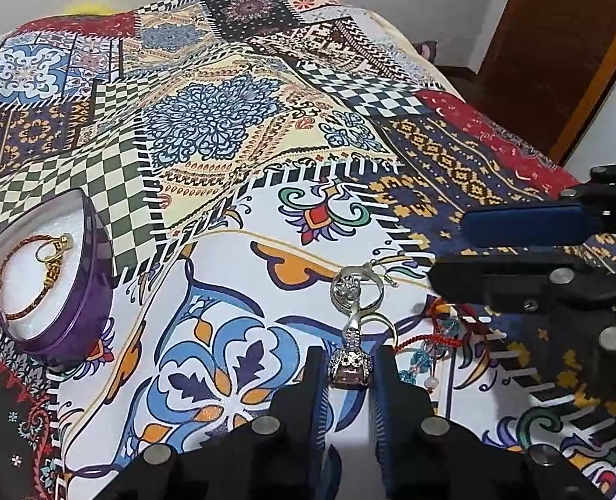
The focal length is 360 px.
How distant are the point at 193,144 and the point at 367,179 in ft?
0.430

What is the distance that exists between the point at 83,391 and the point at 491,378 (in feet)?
0.588

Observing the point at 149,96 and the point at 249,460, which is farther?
the point at 149,96

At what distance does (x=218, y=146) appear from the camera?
0.805ft

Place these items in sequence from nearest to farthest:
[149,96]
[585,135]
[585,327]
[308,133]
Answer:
[585,327] < [308,133] < [149,96] < [585,135]

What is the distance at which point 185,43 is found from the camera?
50.0 centimetres

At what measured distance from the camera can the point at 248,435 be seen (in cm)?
7.3

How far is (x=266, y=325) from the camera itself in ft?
0.441

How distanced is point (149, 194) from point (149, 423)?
15.6 centimetres

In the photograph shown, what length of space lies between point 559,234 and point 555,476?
3.66 inches

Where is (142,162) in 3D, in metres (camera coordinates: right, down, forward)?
(-0.121, -0.063, 0.233)

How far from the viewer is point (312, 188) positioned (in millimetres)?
193

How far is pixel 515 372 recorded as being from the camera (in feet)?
0.377

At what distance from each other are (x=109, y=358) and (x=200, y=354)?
0.065 m

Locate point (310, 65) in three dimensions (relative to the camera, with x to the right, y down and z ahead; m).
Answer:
(-0.003, -0.212, 0.373)

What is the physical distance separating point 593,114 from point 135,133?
1.246m

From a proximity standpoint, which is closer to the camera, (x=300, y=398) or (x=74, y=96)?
(x=300, y=398)

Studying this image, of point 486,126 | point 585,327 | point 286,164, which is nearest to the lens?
point 585,327

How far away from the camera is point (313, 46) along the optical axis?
1.662 ft

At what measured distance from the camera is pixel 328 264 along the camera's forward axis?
0.510 ft

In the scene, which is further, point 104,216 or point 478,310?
point 104,216

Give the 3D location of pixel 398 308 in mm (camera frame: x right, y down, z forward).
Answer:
(36, 23, 140)

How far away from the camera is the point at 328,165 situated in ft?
0.679
